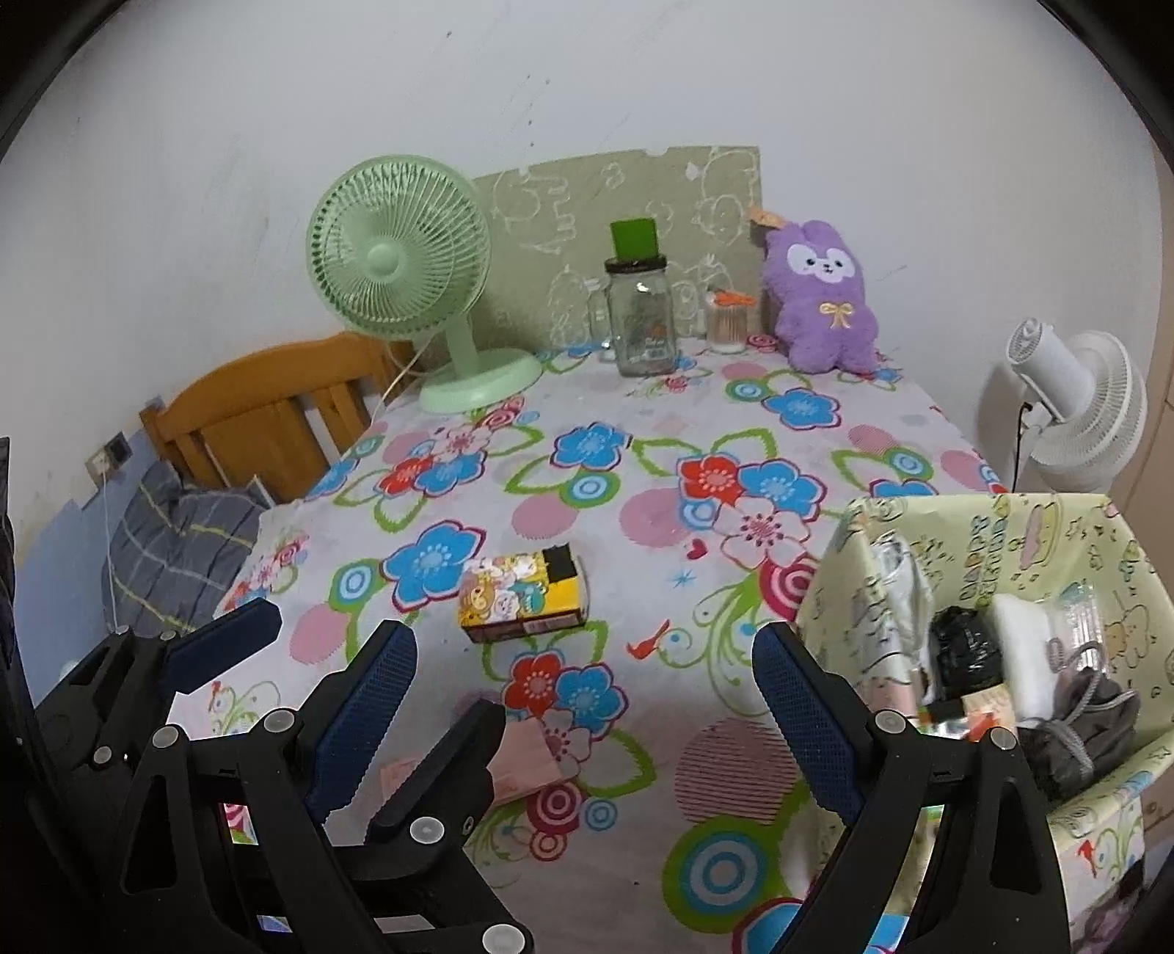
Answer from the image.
Question: Which way could the green desk fan at (397, 240) slide in the image and risk hitting the purple plush toy at (825, 326), left or right?
Answer: right

Question: In a photo editor, should I drag the yellow cartoon tissue pack at (523, 594) left or right to bring it horizontally closer to the purple plush toy at (825, 326)?
Answer: right

Question: Treating the image as a 2D array with row 0 at the bottom, is the green desk fan at (397, 240) in a higher-numbered row than the yellow cartoon tissue pack at (523, 594)?
Answer: yes

Question: Two boxes are each made to snugly fit one item, the yellow cartoon tissue pack at (523, 594) or the purple plush toy at (825, 326). Which box is made for the yellow cartoon tissue pack at (523, 594), the bigger box or the smaller box?
Answer: the smaller box

